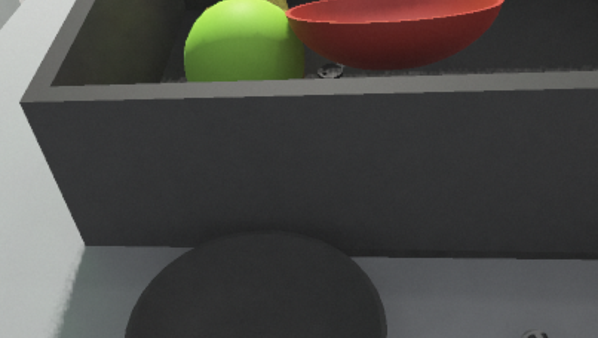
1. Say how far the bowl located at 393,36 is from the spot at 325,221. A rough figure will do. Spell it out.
Eleven centimetres
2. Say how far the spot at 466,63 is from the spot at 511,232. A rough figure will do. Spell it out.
Nineteen centimetres
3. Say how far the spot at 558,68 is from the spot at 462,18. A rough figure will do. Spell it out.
Nineteen centimetres
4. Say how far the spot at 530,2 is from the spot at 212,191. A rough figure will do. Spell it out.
Thirty-five centimetres
